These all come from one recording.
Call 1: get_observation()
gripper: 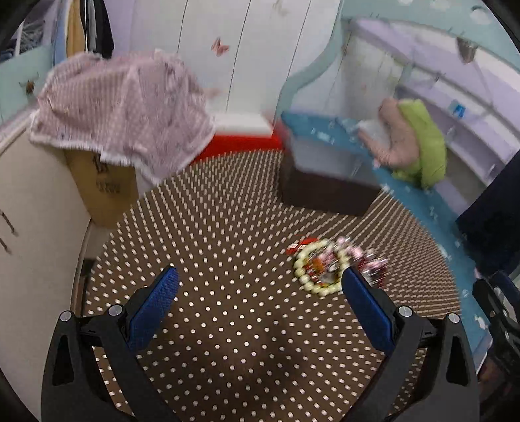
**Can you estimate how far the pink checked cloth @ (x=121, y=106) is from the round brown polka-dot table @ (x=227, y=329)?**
26.8 inches

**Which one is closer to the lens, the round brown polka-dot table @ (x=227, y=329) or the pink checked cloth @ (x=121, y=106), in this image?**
the round brown polka-dot table

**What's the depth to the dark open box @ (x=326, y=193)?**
10.7 inches

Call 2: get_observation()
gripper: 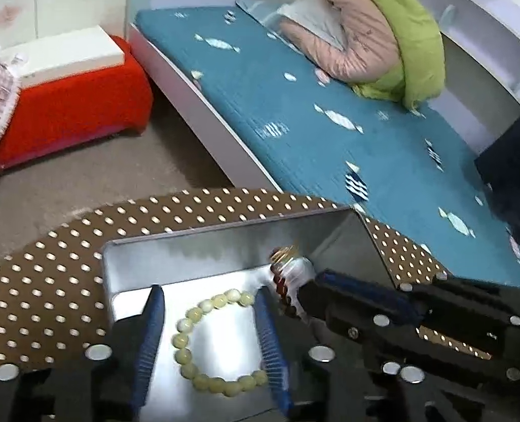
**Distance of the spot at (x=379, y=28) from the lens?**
37.1 inches

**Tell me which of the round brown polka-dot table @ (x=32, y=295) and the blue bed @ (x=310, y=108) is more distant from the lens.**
the blue bed

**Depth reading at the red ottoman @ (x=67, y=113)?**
34.0 inches

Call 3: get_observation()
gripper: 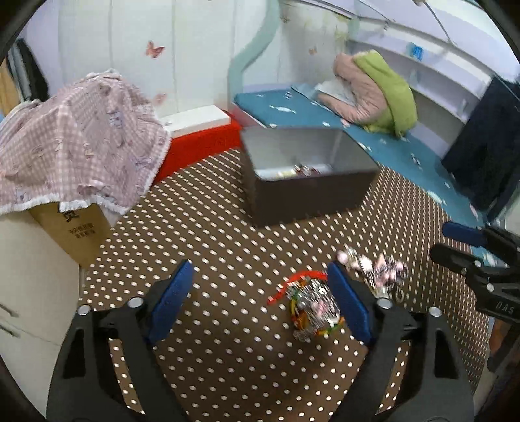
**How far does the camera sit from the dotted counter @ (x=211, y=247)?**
7.6 inches

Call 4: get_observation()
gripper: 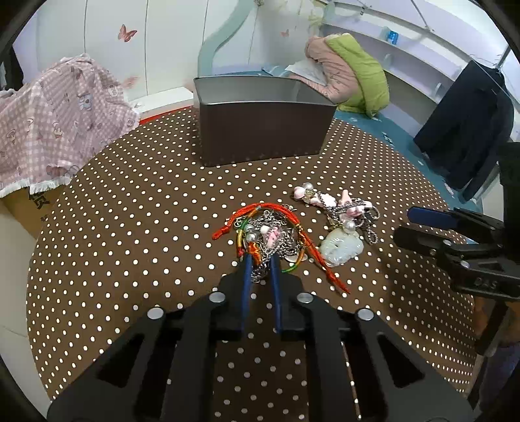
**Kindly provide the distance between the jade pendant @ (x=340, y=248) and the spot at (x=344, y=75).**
49.5 inches

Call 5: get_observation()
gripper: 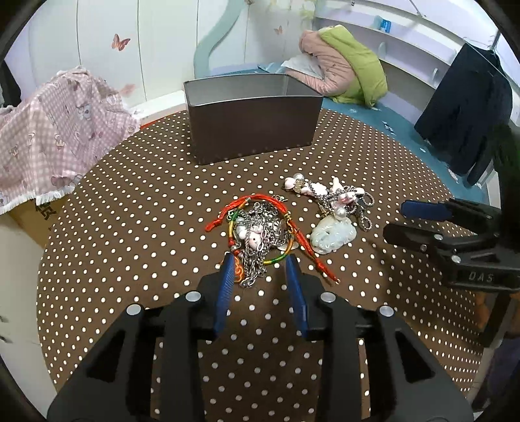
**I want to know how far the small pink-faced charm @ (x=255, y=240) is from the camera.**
5.4 inches

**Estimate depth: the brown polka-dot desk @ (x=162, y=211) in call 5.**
6.4 inches

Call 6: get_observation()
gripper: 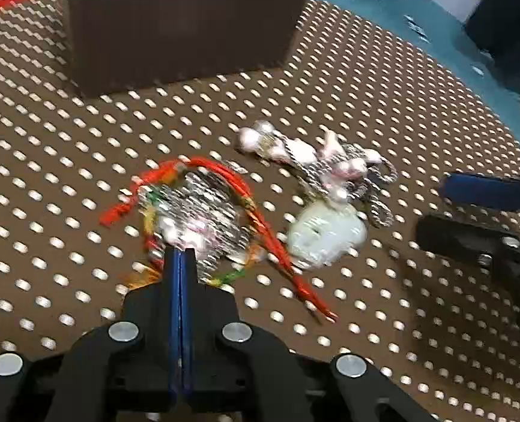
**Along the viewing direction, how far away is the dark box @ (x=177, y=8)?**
6.3 inches

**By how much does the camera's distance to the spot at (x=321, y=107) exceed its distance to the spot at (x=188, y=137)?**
1.7 inches

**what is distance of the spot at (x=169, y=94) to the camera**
7.9 inches

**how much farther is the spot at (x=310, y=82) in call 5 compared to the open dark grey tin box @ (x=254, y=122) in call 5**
36.0 inches

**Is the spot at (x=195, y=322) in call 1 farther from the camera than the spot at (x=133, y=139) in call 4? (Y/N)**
N

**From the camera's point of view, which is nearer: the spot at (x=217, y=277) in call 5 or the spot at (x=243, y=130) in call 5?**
the spot at (x=217, y=277) in call 5

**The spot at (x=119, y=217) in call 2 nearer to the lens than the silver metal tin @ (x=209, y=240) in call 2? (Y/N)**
N

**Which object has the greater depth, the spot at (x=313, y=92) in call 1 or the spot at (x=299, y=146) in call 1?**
the spot at (x=313, y=92) in call 1

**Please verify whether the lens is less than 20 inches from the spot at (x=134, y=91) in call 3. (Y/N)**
N

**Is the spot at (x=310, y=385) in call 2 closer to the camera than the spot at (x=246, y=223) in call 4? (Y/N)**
Y

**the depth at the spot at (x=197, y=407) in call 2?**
5.7 inches

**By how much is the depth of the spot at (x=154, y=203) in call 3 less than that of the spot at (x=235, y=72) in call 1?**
36.4 inches

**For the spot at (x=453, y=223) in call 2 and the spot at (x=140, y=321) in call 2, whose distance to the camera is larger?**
the spot at (x=453, y=223) in call 2

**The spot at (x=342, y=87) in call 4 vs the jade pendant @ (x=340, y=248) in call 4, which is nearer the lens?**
the jade pendant @ (x=340, y=248) in call 4

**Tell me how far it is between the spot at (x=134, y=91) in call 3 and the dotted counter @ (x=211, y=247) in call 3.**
40.4 inches

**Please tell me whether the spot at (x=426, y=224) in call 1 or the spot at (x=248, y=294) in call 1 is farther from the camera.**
the spot at (x=426, y=224) in call 1

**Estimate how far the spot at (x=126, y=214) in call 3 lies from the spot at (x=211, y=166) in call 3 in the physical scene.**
5.4 inches

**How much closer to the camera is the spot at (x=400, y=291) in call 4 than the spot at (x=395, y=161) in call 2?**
30.5 inches

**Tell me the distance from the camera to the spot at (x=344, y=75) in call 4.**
37.3 inches

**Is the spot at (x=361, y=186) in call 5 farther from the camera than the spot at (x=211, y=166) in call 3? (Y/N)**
N

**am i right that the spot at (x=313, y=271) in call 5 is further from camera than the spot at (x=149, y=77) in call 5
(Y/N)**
N

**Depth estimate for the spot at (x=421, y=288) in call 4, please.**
5.3 inches

